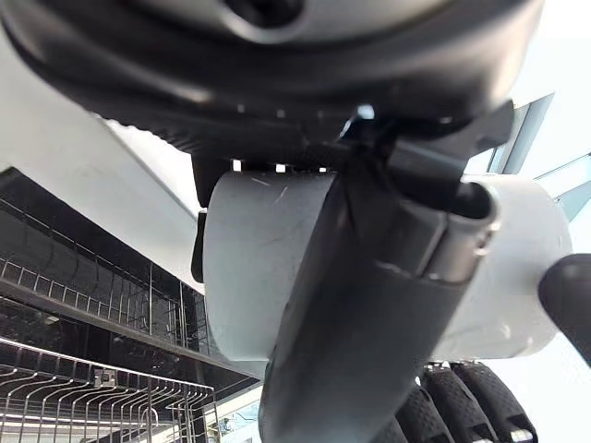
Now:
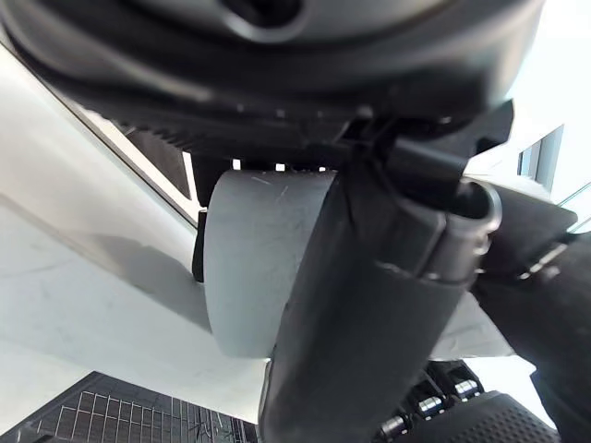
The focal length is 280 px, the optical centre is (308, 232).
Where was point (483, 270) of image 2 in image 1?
on the gripper
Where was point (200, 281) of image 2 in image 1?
on the gripper
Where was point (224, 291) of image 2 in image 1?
moved
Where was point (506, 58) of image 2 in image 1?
on the gripper
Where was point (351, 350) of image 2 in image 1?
on the gripper
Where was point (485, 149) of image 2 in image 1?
on the gripper
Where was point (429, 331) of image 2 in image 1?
on the gripper
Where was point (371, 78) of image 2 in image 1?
on the gripper
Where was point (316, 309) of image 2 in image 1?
on the gripper
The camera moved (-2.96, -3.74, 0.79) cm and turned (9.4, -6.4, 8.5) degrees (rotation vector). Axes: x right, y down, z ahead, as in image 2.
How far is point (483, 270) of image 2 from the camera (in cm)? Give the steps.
Same point in image 1: it moves with the camera, so can't triangulate
Estimated depth ≈ 7.0 cm
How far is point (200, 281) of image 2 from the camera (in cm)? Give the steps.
Same point in image 1: it moves with the camera, so can't triangulate
Estimated depth ≈ 11.3 cm
